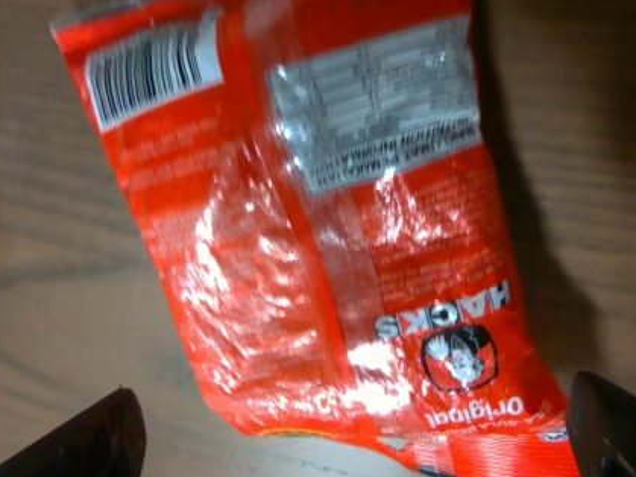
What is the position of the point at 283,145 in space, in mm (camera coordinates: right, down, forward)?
(-8, -21, 111)

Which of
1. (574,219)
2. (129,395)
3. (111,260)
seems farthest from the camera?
(111,260)

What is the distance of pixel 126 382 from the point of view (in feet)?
0.660

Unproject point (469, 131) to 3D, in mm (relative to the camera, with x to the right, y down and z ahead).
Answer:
(33, -23, 104)

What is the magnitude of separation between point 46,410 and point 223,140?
0.574 feet

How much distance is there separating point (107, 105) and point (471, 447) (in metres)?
0.130

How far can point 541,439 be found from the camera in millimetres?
123

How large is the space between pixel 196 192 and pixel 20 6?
0.271ft

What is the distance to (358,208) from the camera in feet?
0.363

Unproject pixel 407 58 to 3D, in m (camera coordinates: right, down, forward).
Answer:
(0.019, -0.037, 0.101)

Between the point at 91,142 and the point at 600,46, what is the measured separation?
0.146m

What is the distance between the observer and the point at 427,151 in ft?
0.344

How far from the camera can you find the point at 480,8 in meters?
0.117

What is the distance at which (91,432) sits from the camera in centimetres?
7.3

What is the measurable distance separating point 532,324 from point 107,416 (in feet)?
0.398

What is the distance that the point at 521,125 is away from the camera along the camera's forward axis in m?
0.126

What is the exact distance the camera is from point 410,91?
102mm

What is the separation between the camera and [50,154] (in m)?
0.164

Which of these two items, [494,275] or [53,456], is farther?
[494,275]

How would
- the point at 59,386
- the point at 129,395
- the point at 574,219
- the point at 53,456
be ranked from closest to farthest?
the point at 53,456 < the point at 129,395 < the point at 574,219 < the point at 59,386

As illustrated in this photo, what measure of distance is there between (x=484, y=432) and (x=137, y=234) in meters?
0.124

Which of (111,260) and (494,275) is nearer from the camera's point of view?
(494,275)

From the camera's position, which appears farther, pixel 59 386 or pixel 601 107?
pixel 59 386
